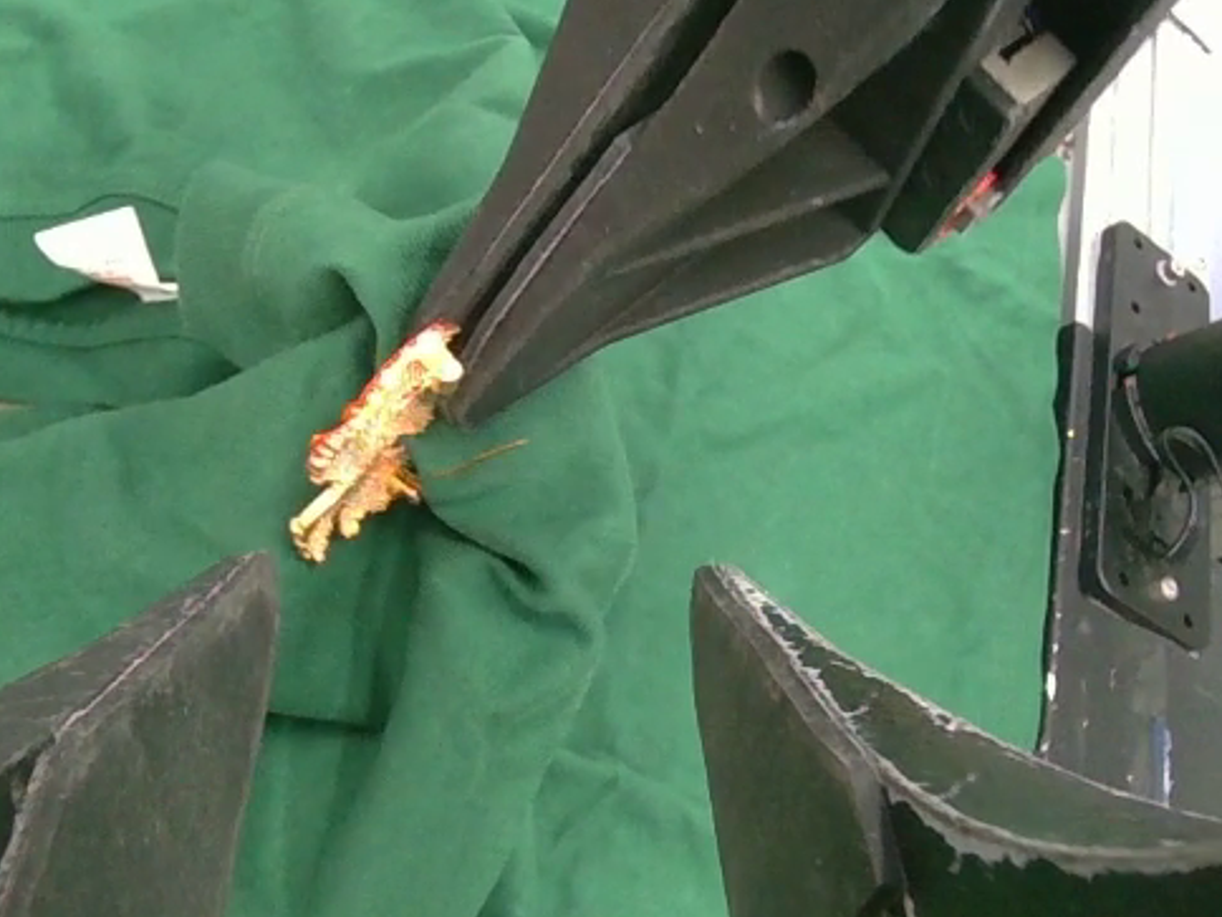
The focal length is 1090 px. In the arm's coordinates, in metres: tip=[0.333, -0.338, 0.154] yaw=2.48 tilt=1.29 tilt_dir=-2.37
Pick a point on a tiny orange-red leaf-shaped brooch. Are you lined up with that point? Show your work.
Tiny orange-red leaf-shaped brooch: pixel (362, 476)
Where the gripper would land if lowered vertically: (369, 647)
Error right in the image: about -0.012 m
Error up in the image: about 0.021 m
Image right, in the arm's axes = (cos(yaw), sin(yaw)) = (cos(2.48), sin(2.48)) = (-0.789, 0.614)
Image up, in the arm's axes = (-sin(yaw), cos(yaw)) = (-0.614, -0.789)
Move = error right * image right + error up * image up = -0.012 * (-0.789, 0.614) + 0.021 * (-0.614, -0.789) = (-0.003, -0.024) m
Target = tip + move = (0.333, -0.338) + (-0.003, -0.024) = (0.330, -0.362) m
Length of the move = sqrt((-0.003)^2 + (-0.024)^2) = 0.024 m
Lined up (within 0.02 m)? 0.024 >= 0.02, so no
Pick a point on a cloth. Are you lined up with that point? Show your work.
Cloth: pixel (21, 8)
Where the gripper would land if lowered vertically: (369, 647)
Error right in the image: about -0.083 m
Error up in the image: about 0.169 m
Image right, in the arm's axes = (cos(yaw), sin(yaw)) = (cos(2.48), sin(2.48)) = (-0.789, 0.614)
Image up, in the arm's axes = (-sin(yaw), cos(yaw)) = (-0.614, -0.789)
Move = error right * image right + error up * image up = -0.083 * (-0.789, 0.614) + 0.169 * (-0.614, -0.789) = (-0.038, -0.184) m
Target = tip + move = (0.333, -0.338) + (-0.038, -0.184) = (0.295, -0.522) m
Length of the move = sqrt((-0.038)^2 + (-0.184)^2) = 0.188 m
Lined up (within 0.02 m)? 0.188 >= 0.02, so no
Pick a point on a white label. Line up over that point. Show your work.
White label: pixel (94, 246)
Where the gripper would land if lowered vertically: (369, 647)
Error right in the image: about -0.055 m
Error up in the image: about 0.087 m
Image right, in the arm's axes = (cos(yaw), sin(yaw)) = (cos(2.48), sin(2.48)) = (-0.789, 0.614)
Image up, in the arm's axes = (-sin(yaw), cos(yaw)) = (-0.614, -0.789)
Move = error right * image right + error up * image up = -0.055 * (-0.789, 0.614) + 0.087 * (-0.614, -0.789) = (-0.010, -0.102) m
Target = tip + move = (0.333, -0.338) + (-0.010, -0.102) = (0.323, -0.440) m
Length of the move = sqrt((-0.010)^2 + (-0.102)^2) = 0.102 m
Already lined up (within 0.02 m)? 0.102 >= 0.02, so no
